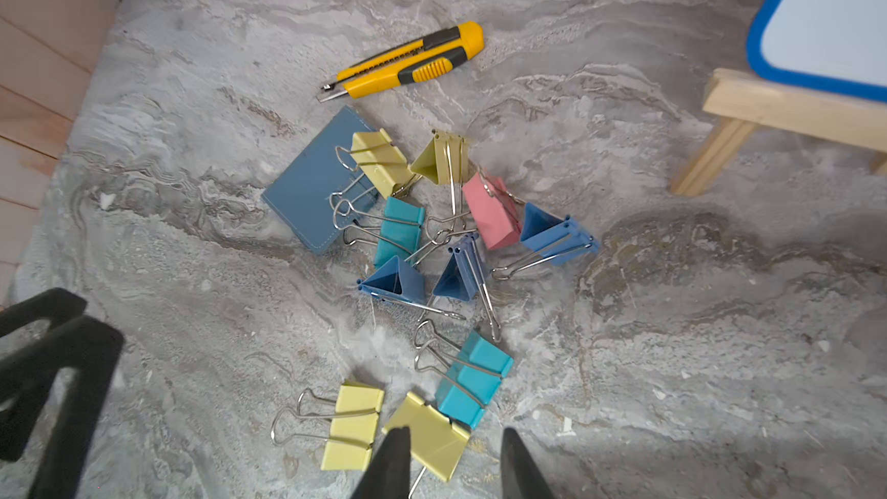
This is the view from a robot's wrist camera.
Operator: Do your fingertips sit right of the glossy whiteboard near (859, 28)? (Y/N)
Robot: N
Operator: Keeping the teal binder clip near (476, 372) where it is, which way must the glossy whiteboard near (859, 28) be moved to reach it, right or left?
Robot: left
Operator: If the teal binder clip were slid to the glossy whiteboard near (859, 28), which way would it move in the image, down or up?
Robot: up
